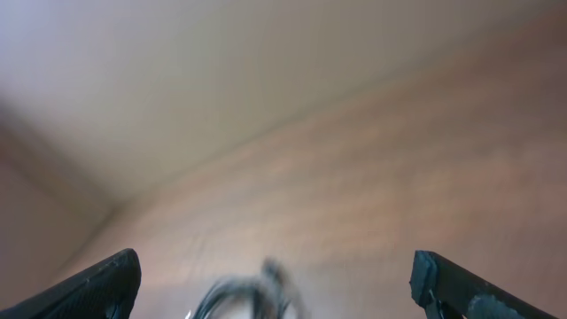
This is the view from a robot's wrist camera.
Comparing pixel (445,144) with pixel (25,149), the object at greater depth is pixel (25,149).
The vector from pixel (181,75) to pixel (364,50) has a length of 41.9 centimeters.
Pixel (364,50) sits 56.0 centimeters from the camera.
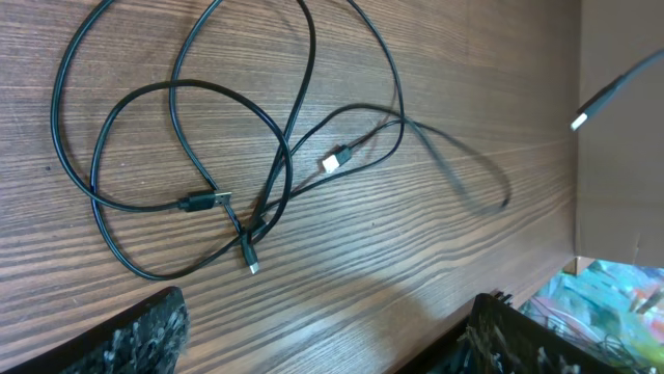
Comparing pixel (206,94) with pixel (488,116), the object at greater depth is pixel (488,116).
The vector from pixel (206,94) to pixel (136,351) has a length of 18.9 centimeters.
Pixel (591,170) sits 74.8 centimeters from the camera.
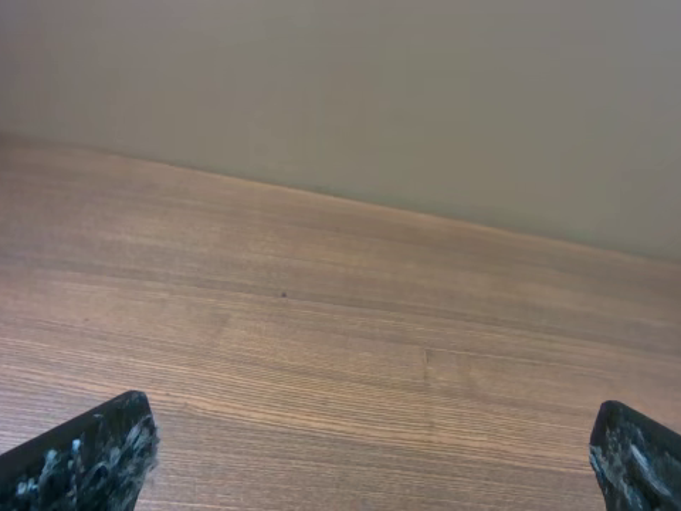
Comparing pixel (602,254) with pixel (632,44), the object at greater depth is pixel (602,254).
The vector from pixel (447,22) to pixel (453,80) has a length of 6.5 centimeters.
Pixel (447,22) sits 51.9 centimeters from the camera.
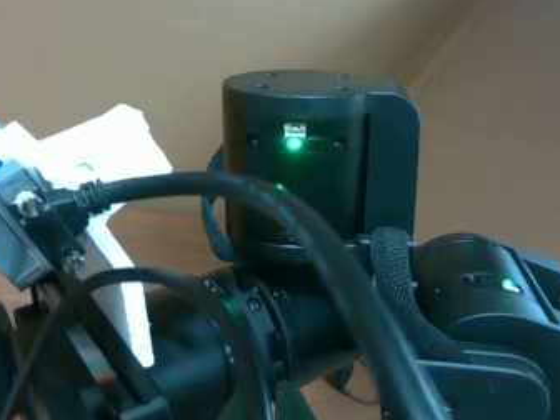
Comparing pixel (82,354) with pixel (454,7), the object at greater depth is pixel (454,7).
The vector from pixel (519,347) to pixel (82,354) has a length of 14.3 centimeters.
Pixel (460,207) sits 100.7 centimeters from the camera.
